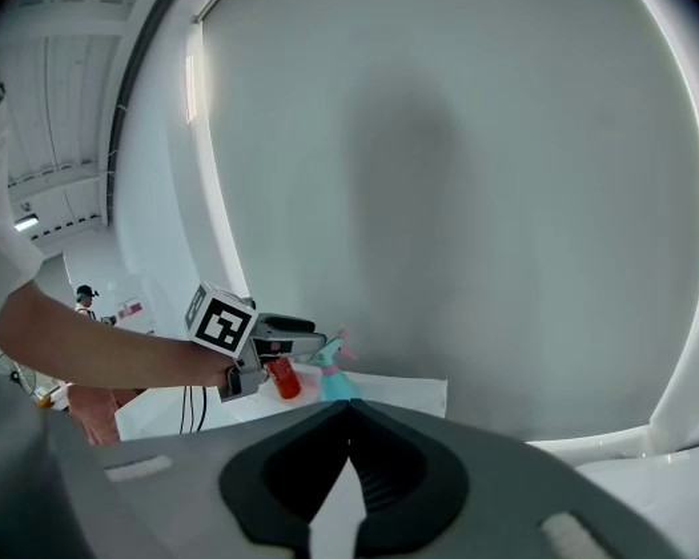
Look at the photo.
> what is distance between the point at x=466, y=220 and the bottle at x=333, y=382
43.0cm
> Work out which of the point at x=191, y=236 and the bottle at x=333, y=382 is closer to the camera.
the bottle at x=333, y=382
> Depth estimate for the point at x=456, y=143, please.
34.4cm
> How far back from the lens is the point at x=238, y=125?
56.5cm
